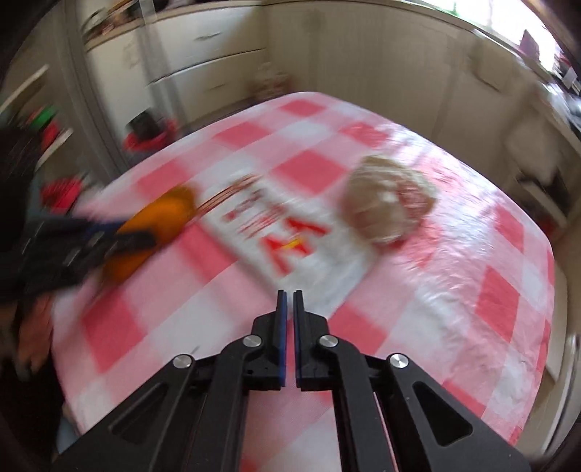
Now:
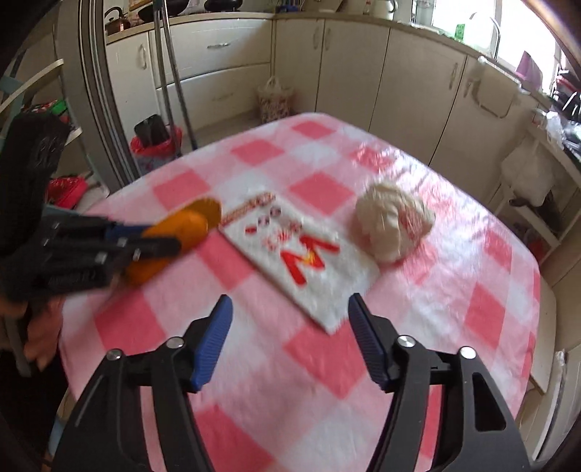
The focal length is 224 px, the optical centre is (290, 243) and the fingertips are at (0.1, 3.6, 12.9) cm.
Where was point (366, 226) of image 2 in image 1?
[360, 204]
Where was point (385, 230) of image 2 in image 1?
[380, 208]
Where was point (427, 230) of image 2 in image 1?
[429, 207]
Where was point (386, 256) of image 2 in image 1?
[384, 237]
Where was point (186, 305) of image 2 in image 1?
[165, 301]
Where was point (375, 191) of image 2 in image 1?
[368, 165]
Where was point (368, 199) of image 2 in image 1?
[360, 174]
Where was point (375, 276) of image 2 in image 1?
[372, 260]
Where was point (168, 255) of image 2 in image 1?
[145, 248]
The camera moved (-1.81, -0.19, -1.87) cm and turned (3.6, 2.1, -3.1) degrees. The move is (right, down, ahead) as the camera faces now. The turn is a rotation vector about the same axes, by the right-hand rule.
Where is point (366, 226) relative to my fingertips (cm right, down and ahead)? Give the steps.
Same point in image 1: (360, 204)
Lens distortion: too large to triangulate
Depth ~ 17.9 cm
Right of the camera ~ 6.3 cm
Down from the camera ~ -1.4 cm
From the fingertips = (right, down, depth) - fingertips = (6.3, -1.4, 17.9) - (0.1, 3.6, 12.9) = (6.2, -5.0, 5.0) cm
If I closed now, would that point be between the fingertips? no
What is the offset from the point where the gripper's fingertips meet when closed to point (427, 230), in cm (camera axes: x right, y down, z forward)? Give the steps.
Same point in image 1: (429, 207)
Lens distortion: too large to triangulate
Depth ~ 18.2 cm
Right of the camera ~ 12.8 cm
Down from the camera ~ -1.2 cm
From the fingertips = (right, down, depth) - fingertips = (12.8, -1.2, 18.2) - (0.1, 3.6, 12.9) = (12.7, -4.8, 5.3) cm
If I closed now, would that point be between the fingertips? no
